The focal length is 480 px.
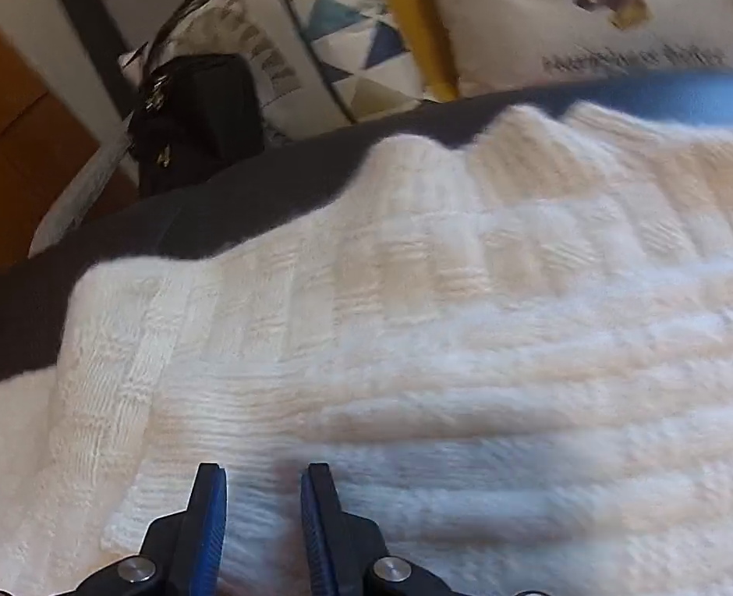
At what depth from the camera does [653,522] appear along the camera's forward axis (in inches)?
3.63

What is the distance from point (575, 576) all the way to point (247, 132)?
2.189ft

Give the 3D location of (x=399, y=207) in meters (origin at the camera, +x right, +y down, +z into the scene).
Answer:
(0.014, -0.036, 0.191)

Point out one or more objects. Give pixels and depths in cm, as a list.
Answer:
- dark round table (118, 241): 37.6 cm
- cream knitted sweater (508, 350): 13.5 cm
- black handbag (196, 116): 61.4 cm
- triangle-pattern cushion (336, 23): 59.3 cm

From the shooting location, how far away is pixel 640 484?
0.325 ft

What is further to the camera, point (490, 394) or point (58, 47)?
point (58, 47)

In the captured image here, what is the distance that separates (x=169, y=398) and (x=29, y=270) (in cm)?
44.7

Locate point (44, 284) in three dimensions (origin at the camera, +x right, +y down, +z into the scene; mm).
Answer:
(-321, -21, 406)

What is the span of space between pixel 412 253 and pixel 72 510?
16.9 cm

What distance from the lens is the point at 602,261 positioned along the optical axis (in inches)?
5.90

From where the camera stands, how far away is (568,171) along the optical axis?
17.6 centimetres

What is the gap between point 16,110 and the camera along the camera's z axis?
1.030m

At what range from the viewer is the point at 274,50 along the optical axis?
0.629 meters

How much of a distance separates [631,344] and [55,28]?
147.5cm

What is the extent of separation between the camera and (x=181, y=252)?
30.7 cm

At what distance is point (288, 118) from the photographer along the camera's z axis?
0.696m

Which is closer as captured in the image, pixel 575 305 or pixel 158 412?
pixel 575 305

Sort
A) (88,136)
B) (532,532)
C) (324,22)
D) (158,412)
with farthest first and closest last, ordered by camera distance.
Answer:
1. (88,136)
2. (324,22)
3. (158,412)
4. (532,532)
